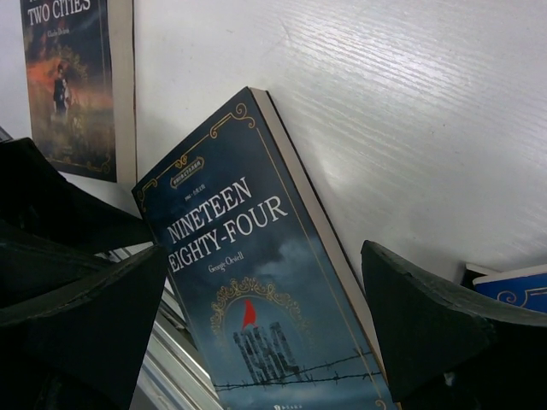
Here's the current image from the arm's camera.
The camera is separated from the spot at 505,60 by 140 mm.
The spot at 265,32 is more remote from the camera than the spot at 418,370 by 110 mm.
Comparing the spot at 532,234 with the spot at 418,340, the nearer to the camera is the spot at 418,340.
